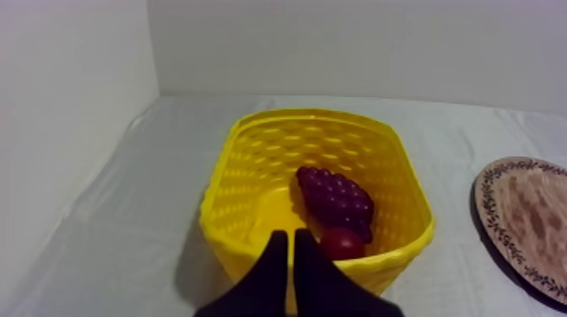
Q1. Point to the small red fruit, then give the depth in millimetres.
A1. [341, 244], 299 mm

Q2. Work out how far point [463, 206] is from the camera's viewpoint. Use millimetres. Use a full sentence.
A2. The image puts point [463, 206] at a depth of 403 mm.

